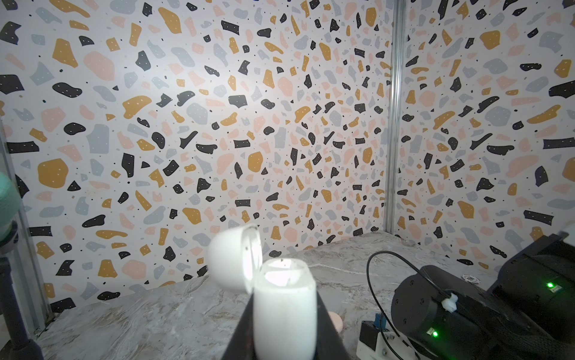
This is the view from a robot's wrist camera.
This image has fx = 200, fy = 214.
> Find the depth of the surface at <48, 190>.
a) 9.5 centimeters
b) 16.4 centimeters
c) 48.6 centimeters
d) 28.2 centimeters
c)
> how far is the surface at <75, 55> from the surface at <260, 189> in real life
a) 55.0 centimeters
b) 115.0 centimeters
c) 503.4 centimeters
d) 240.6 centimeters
a)
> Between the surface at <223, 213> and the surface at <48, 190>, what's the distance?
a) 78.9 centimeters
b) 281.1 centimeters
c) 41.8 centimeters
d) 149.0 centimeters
c)
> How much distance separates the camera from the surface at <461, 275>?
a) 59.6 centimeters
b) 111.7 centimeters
a)
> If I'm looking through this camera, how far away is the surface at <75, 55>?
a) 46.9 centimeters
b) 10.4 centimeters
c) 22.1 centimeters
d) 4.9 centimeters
a)
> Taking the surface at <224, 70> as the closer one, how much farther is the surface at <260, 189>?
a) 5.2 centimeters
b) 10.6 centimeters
b)
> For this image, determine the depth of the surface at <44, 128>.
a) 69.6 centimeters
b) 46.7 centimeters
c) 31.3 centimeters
b)
